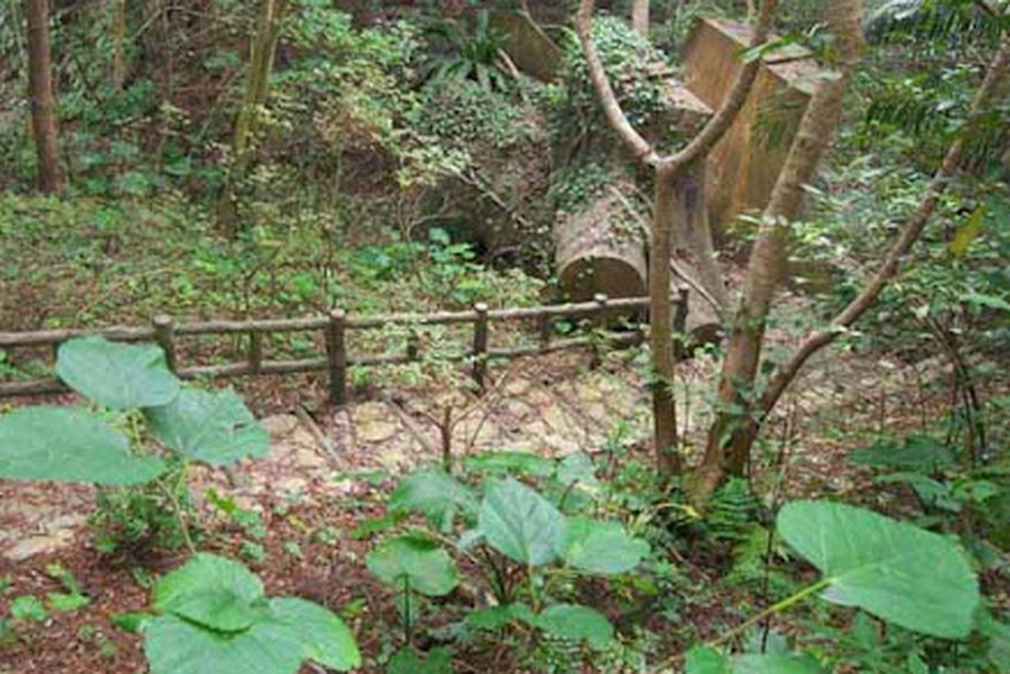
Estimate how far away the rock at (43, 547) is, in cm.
344.5
